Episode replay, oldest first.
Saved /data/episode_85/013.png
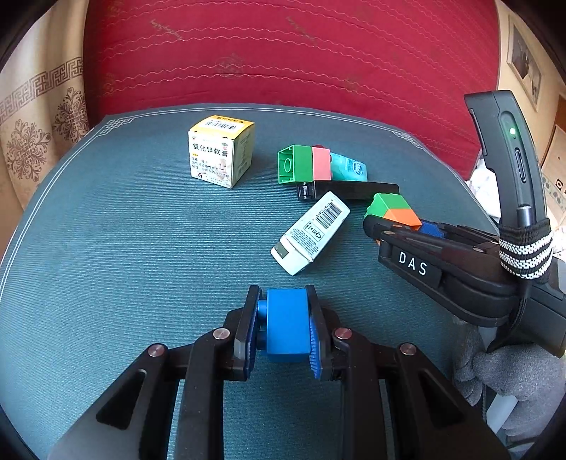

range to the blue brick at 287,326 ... 9 centimetres
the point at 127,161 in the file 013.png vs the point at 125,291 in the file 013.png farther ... the point at 127,161 in the file 013.png
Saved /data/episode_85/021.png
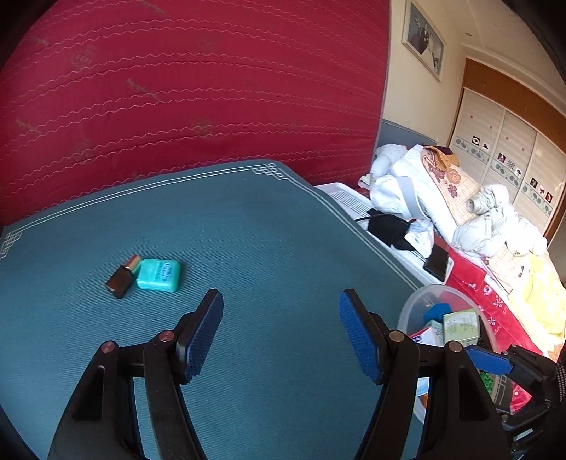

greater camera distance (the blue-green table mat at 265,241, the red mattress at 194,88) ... the red mattress
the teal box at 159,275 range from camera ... 22 centimetres
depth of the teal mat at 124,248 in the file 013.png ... 13 centimetres
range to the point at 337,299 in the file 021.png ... 26 centimetres
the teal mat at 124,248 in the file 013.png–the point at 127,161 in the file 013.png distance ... 14 centimetres
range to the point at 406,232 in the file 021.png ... 55 centimetres
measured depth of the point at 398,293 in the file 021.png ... 29 centimetres
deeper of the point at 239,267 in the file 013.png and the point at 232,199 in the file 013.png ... the point at 232,199 in the file 013.png
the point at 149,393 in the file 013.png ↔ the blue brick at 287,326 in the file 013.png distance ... 6 centimetres
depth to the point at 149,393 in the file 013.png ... 4 centimetres
